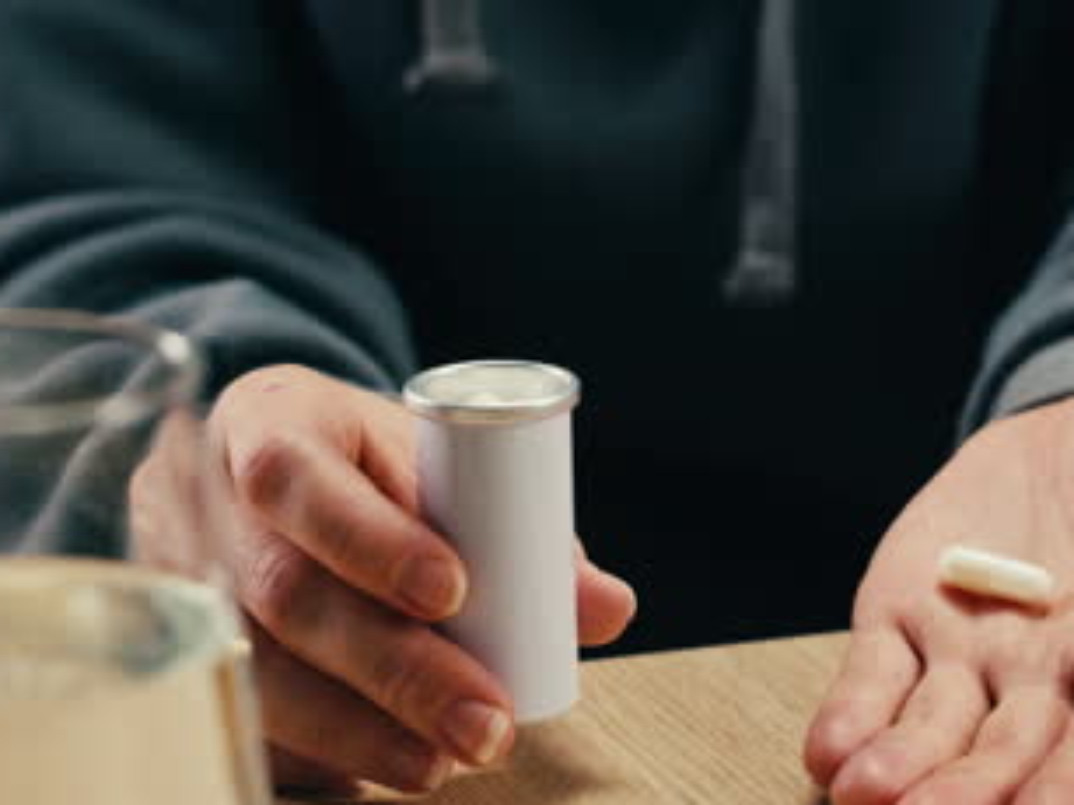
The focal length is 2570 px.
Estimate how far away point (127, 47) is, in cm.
68.0
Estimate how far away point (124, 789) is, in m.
0.335
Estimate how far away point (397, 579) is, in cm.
45.2
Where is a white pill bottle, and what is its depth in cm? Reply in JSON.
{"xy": [505, 519], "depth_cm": 45.1}
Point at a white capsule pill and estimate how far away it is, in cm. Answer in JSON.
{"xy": [995, 575], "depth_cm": 51.5}
